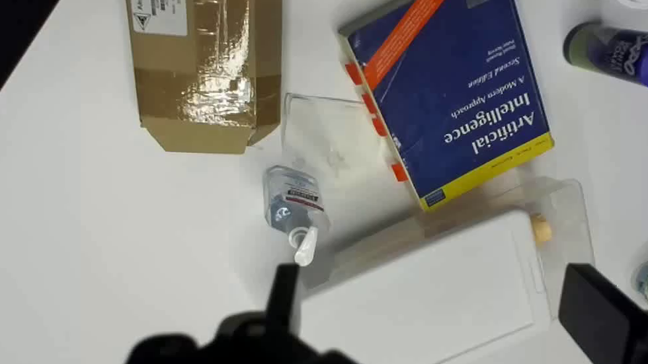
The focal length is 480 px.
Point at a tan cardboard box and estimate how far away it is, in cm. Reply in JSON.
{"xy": [203, 29], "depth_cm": 46.5}
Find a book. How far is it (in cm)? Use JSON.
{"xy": [436, 49], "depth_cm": 52.5}
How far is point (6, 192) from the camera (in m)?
0.57
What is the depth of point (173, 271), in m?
0.65
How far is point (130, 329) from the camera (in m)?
0.68
